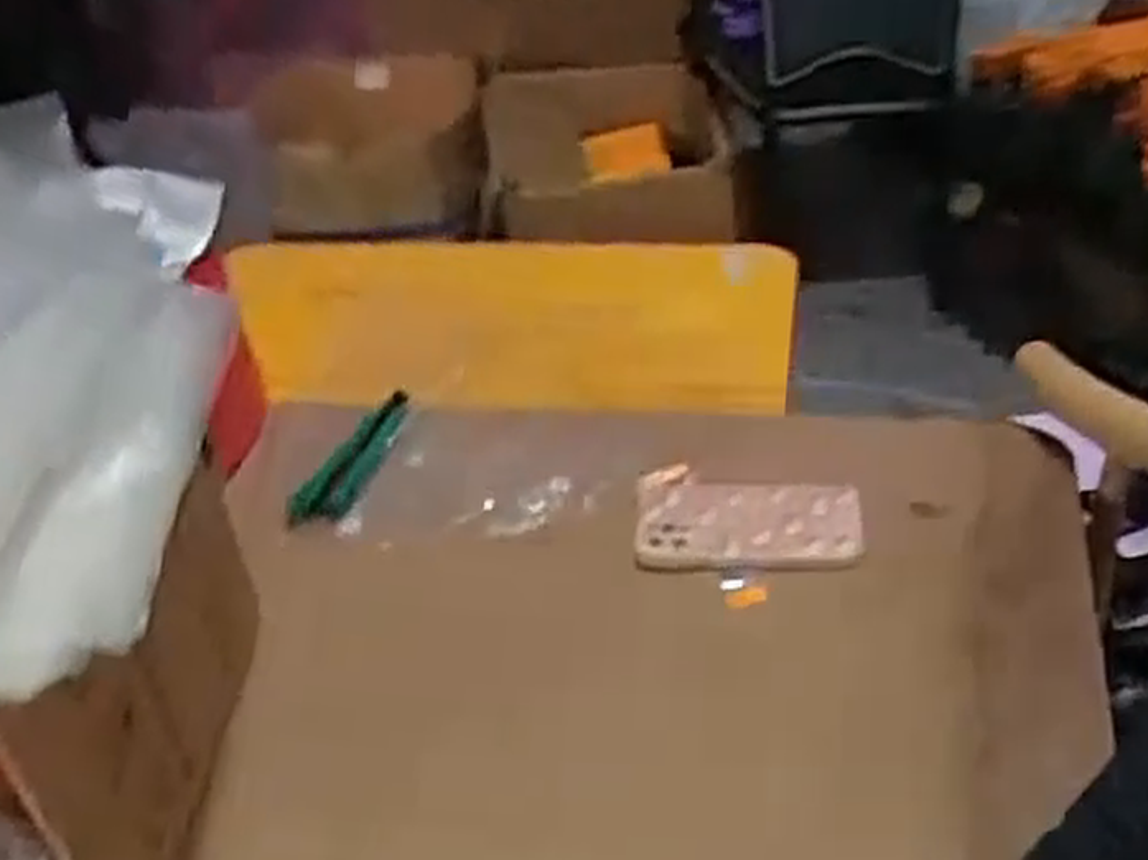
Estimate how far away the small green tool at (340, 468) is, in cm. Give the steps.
Edge pixels: (410, 398), (291, 528)
Physical size across the line of sight ≈ 13.8 cm
Size in the image = √((410 − 291)² + (528 − 398)²) = 176 px
Focal length ≈ 1320 px
Distance from the camera = focal length × physical size ÷ size in the image = 1320 × 13.8 ÷ 176 = 103.5 cm
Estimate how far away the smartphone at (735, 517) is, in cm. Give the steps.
Edge pixels: (636, 517), (863, 517)
Physical size across the line of sight ≈ 16.5 cm
Size in the image = 863 − 636 = 227 px
Distance from the camera = focal length × physical size ÷ size in the image = 1320 × 16.5 ÷ 227 = 95.9 cm
